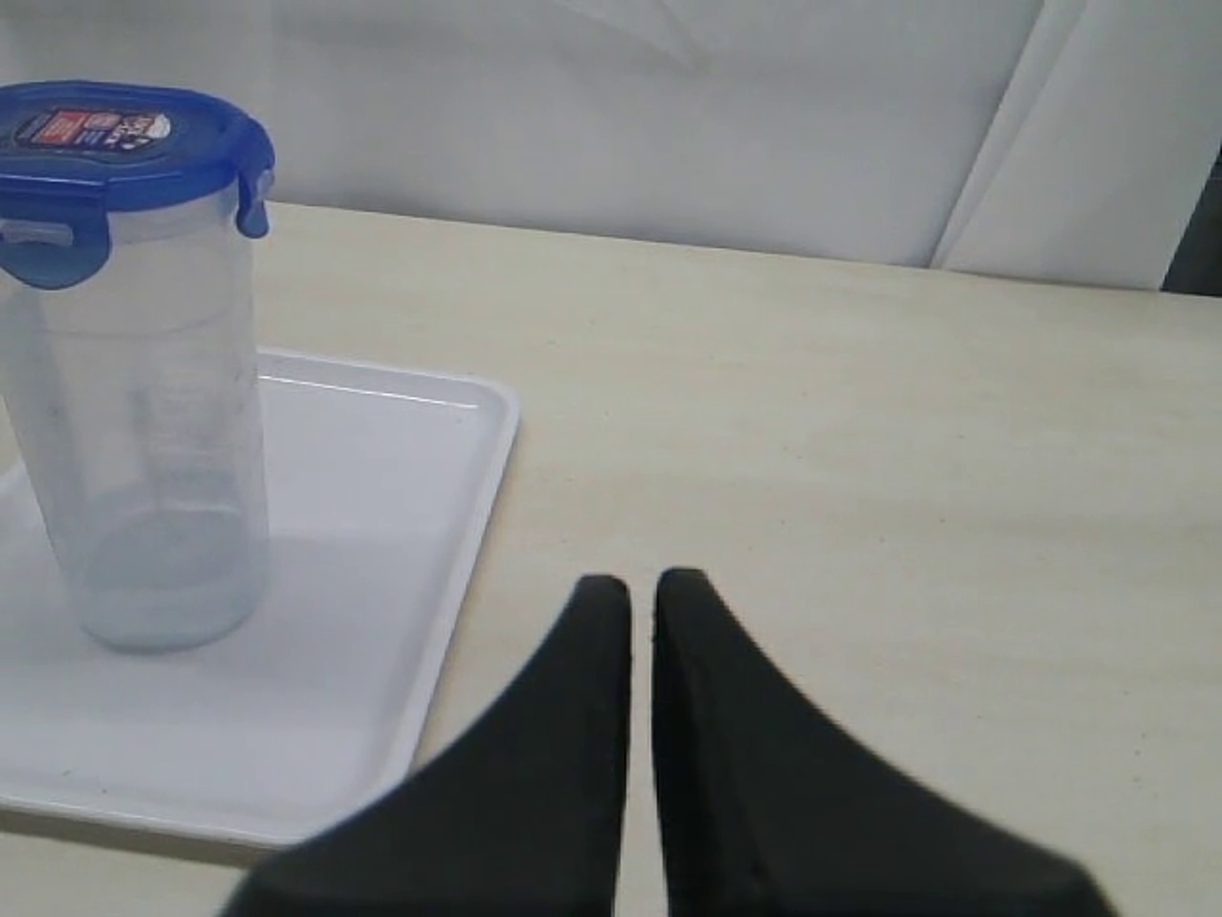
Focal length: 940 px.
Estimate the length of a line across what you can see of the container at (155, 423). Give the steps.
Physical size ~ 19.7 cm
Edges: (137, 86), (137, 650)
Apparent size = 650 - 86 = 564 px
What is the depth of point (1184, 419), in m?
0.58
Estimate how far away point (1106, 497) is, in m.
0.50
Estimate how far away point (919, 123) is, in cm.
67.4
